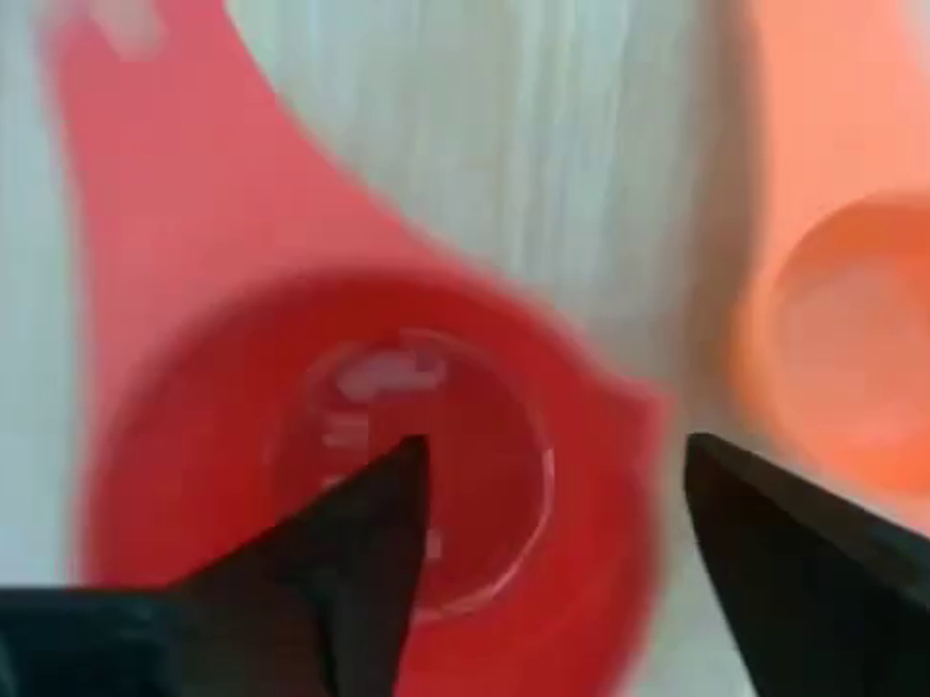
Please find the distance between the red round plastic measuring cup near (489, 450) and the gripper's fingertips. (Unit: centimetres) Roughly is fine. 4 cm
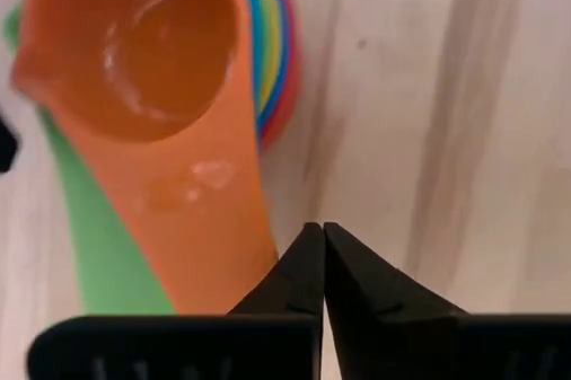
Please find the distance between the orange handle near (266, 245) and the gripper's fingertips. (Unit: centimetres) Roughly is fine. 2 cm
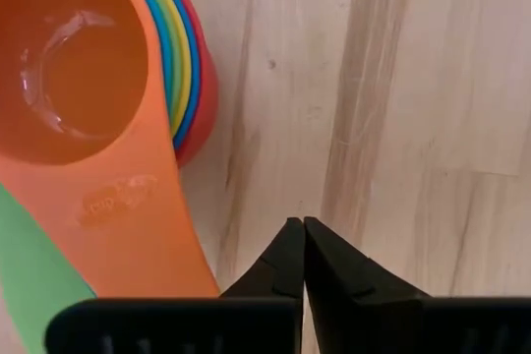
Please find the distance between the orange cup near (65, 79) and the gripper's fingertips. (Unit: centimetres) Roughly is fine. 9 cm
